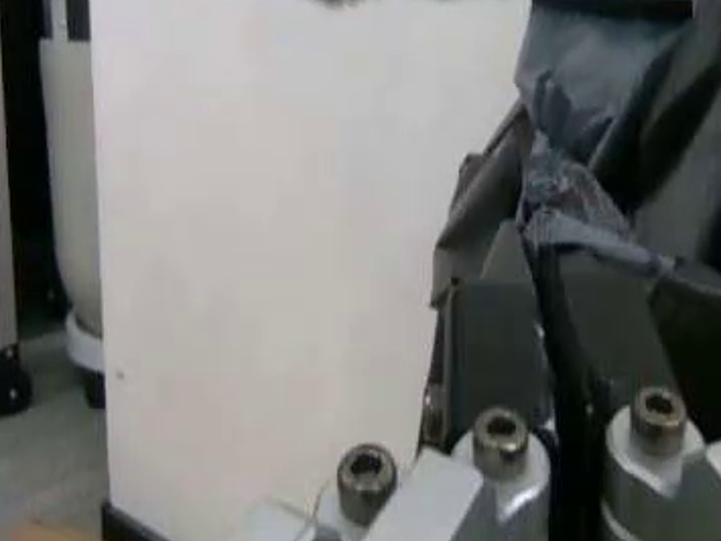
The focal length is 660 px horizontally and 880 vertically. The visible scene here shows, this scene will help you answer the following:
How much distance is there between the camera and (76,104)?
119.5cm

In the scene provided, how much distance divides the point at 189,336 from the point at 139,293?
0.10 metres

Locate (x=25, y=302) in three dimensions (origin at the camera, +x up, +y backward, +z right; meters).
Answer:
(-0.050, -1.556, -0.720)

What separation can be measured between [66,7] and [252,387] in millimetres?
978

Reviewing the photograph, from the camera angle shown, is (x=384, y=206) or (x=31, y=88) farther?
(x=31, y=88)

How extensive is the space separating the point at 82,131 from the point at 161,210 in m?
0.48

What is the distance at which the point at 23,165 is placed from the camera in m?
1.46

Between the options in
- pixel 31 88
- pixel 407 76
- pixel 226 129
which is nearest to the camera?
pixel 407 76

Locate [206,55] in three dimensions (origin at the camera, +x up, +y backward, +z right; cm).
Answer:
(16.8, -71.7, -15.9)

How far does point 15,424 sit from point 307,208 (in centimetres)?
85.4

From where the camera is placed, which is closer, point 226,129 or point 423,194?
point 423,194

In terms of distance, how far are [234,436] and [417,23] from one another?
40.5 centimetres

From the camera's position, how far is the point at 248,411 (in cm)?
73.9

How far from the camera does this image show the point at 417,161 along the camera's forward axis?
56.1 cm

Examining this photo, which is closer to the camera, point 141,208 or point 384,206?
point 384,206

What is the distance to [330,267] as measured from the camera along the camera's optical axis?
639mm

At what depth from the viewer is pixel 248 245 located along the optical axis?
0.71 metres

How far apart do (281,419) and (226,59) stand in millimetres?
283

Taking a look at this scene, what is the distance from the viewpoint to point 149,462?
87.7 cm

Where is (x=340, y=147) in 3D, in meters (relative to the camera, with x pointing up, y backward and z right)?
(0.085, -0.615, -0.017)

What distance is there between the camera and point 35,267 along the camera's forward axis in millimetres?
1549

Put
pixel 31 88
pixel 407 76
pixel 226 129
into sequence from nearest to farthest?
pixel 407 76 → pixel 226 129 → pixel 31 88

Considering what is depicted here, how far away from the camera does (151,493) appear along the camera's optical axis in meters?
0.88
